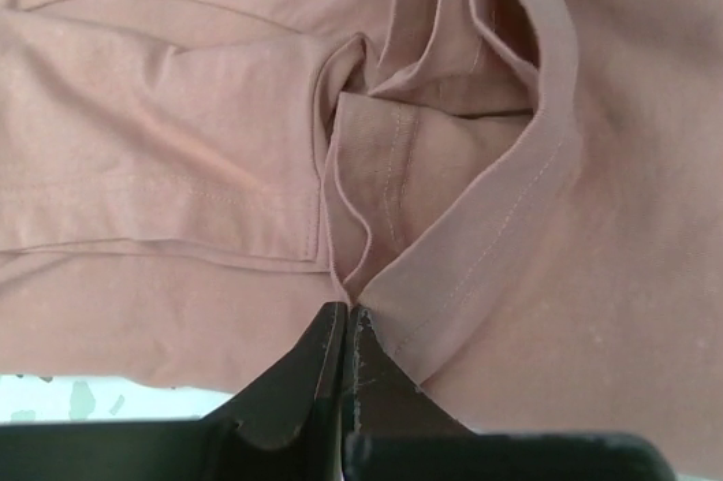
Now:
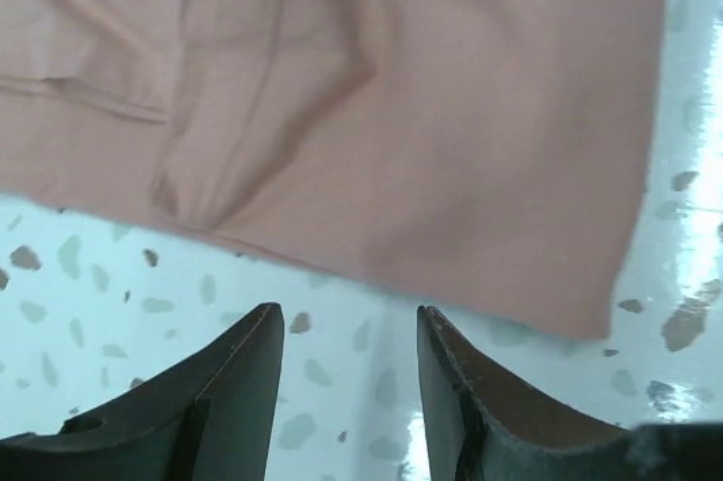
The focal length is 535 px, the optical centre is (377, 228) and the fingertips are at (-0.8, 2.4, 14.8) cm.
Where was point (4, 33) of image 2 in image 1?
[74, 188]
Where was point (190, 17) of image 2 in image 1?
[327, 140]
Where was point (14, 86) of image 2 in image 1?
[95, 250]
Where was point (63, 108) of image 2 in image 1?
[159, 266]
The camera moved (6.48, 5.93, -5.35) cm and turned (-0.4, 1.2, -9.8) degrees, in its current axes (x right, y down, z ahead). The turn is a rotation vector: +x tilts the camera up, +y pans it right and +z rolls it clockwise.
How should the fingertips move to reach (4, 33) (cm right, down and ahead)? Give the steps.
In image 1: (74, 188)
Lens distortion: small
With the camera's turn undone = (74, 188) rotated by (0.4, -1.2, 9.8) degrees = (71, 131)
Disparity in y = 131 - 33 = 98 px
Pixels from centre = 131 - 228 = -97 px
Depth = (focal length × move down - pixels from centre × move ahead) / disparity = (535 × 5.93 - (-97) × (-5.35)) / 98 = (3172.55 - 518.95) / 98 = 2653.6 / 98 = 27.1 cm
Right of the camera ≈ -19.2 cm
Down from the camera ≈ -10.0 cm
From the fingertips = (right, down, depth) - fingertips = (-19.2, -10.0, 27.1) - (-0.8, 2.4, 14.8) = (-18.4, -12.4, 12.3) cm
Between the fingers? no
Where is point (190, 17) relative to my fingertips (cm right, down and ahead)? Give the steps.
In image 1: (327, 140)
Lens distortion: small
With the camera's turn undone = (327, 140) rotated by (0.4, -1.2, 9.8) degrees = (332, 128)
Disparity in x = 332 - 190 = 142 px
Pixels from centre = 332 - 377 = -45 px
Depth = (focal length × move right - pixels from centre × move ahead) / disparity = (535 × 6.48 - (-45) × (-5.35)) / 142 = (3466.8 - 240.75) / 142 = 3226.05 / 142 = 22.7 cm
Right of the camera ≈ -8.0 cm
Down from the camera ≈ -9.1 cm
From the fingertips = (right, down, depth) - fingertips = (-8.0, -9.1, 22.7) - (-0.8, 2.4, 14.8) = (-7.2, -11.5, 7.9) cm
Between the fingers? no
